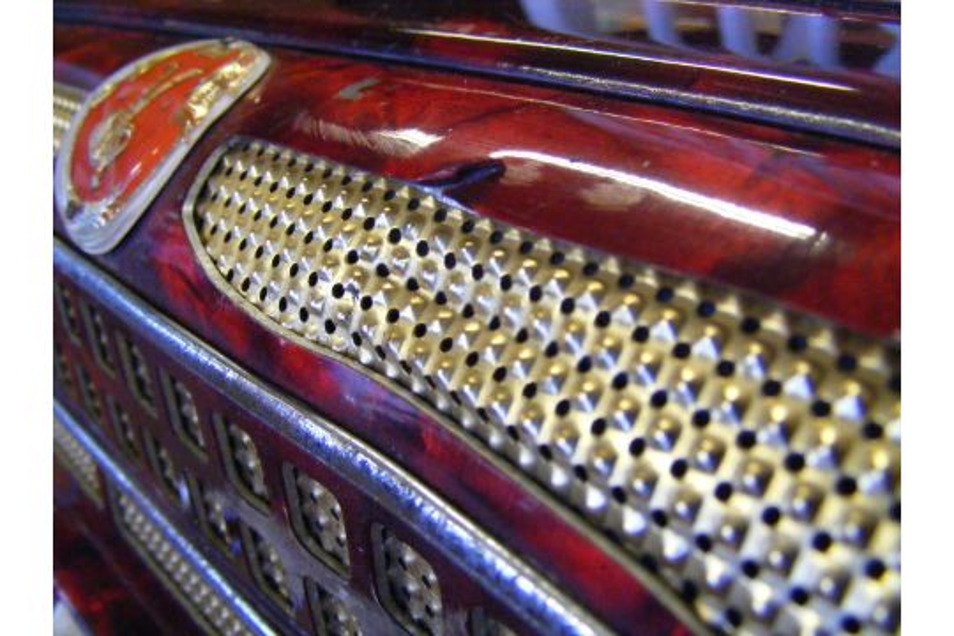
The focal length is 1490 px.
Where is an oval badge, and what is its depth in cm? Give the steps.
Pixel: (143, 133)
Opposite edges: (64, 223), (230, 41)
Span in the image = sqrt((230 - 64)**2 + (223 - 41)**2) = 246 px
True span ~ 4.2 cm
Distance from the camera = focal length * true span / span in the image = 1490 * 4.2 / 246 = 25.4 cm
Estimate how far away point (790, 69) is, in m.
0.193
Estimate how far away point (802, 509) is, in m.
0.166
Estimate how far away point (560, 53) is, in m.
0.212
